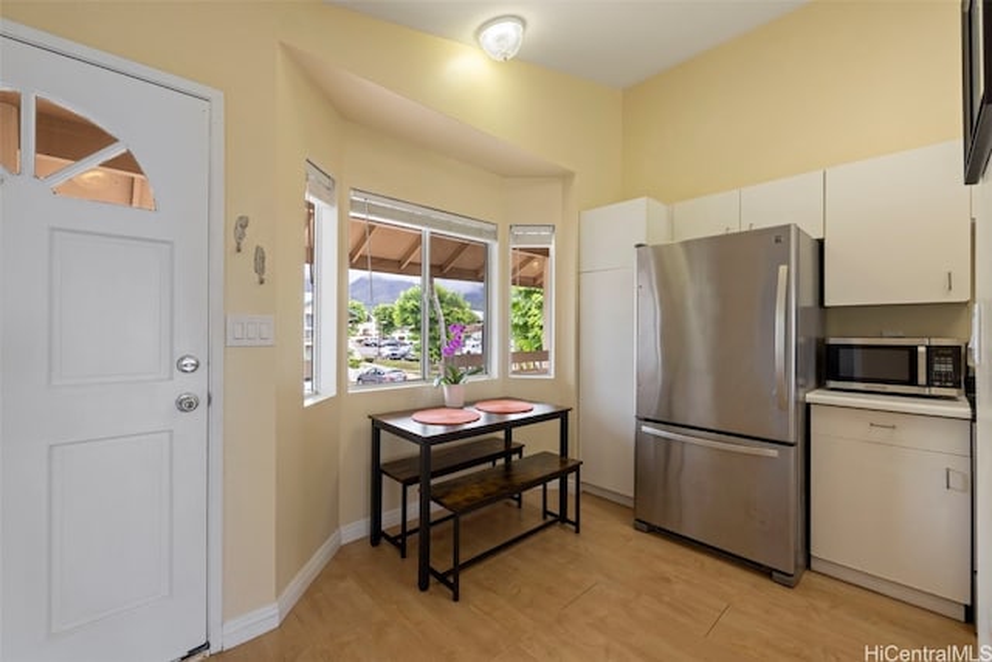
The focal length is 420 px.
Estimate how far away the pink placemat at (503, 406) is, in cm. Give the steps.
Opposite edges: (473, 407), (533, 406)
Real size ≈ 38.9 cm
Size in the image = √((533 − 473)² + (407 − 406)²) = 60 px
Distance from the camera = focal length × real size ÷ size in the image = 420 × 38.9 ÷ 60 = 272.3 cm
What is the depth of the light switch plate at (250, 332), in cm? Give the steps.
Opposite edges: (225, 330), (274, 330)
Real size ≈ 19.7 cm
Size in the image = 274 − 225 = 49 px
Distance from the camera = focal length × real size ÷ size in the image = 420 × 19.7 ÷ 49 = 168.9 cm
